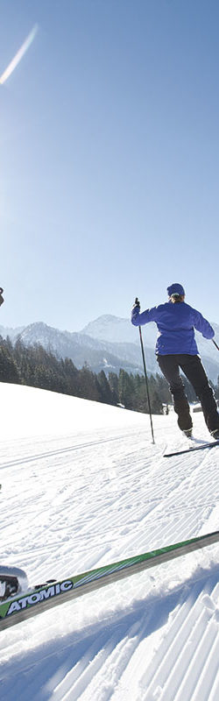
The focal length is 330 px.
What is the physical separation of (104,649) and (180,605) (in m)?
0.33

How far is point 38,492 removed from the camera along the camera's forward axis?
292cm

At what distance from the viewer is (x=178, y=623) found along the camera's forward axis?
3.71 feet

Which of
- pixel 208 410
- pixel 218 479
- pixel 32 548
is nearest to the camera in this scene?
pixel 32 548

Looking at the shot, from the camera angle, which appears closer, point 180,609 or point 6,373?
point 180,609

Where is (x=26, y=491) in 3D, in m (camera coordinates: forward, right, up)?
(3.03, -0.77, -1.30)

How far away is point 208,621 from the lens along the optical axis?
113 centimetres

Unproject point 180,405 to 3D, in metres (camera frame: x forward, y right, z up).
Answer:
(4.63, 1.01, -0.77)

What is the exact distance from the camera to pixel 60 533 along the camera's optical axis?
6.60ft

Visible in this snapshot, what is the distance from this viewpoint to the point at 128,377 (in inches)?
2904

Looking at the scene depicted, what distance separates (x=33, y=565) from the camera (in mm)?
1640

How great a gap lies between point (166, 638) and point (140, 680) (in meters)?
0.18

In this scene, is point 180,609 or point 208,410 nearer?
point 180,609

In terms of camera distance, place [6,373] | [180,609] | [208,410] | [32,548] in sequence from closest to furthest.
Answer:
[180,609] < [32,548] < [208,410] < [6,373]

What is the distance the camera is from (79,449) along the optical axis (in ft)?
16.9

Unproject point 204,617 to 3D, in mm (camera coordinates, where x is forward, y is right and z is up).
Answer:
(1157, 336, -944)

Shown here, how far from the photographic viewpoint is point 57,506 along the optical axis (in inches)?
98.3

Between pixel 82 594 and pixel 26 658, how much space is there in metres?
0.25

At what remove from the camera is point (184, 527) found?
1.90 m

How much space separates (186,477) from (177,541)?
1.29 metres

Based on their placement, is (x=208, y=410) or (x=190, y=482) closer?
(x=190, y=482)

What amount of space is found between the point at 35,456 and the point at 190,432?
2.34m

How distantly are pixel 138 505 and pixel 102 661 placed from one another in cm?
139
